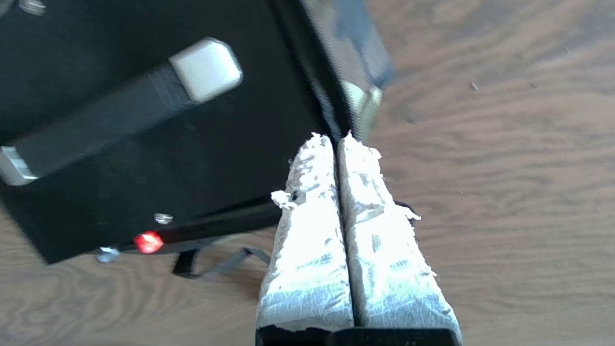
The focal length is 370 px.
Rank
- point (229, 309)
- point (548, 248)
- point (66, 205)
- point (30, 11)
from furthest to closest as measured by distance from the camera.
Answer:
point (229, 309)
point (548, 248)
point (66, 205)
point (30, 11)

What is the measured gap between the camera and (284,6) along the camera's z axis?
0.618ft

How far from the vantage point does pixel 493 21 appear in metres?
0.302

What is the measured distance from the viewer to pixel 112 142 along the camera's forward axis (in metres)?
0.238

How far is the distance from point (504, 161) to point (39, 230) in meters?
0.399

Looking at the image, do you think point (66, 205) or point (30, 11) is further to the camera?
point (66, 205)

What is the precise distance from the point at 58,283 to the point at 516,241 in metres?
0.602

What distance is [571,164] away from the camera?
0.336 m

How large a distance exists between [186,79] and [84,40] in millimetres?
67

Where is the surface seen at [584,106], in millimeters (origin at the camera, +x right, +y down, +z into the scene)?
(233, -56, 315)

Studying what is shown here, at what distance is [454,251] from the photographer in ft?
1.293

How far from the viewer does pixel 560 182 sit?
1.129 ft

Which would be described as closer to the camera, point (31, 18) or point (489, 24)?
point (31, 18)

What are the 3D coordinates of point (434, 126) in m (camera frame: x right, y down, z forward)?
(0.116, -0.043, 0.344)

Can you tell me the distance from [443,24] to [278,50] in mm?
176

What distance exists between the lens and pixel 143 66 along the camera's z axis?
0.705ft

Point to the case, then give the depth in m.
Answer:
[132,135], 0.235 m

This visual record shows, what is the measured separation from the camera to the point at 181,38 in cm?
20.6
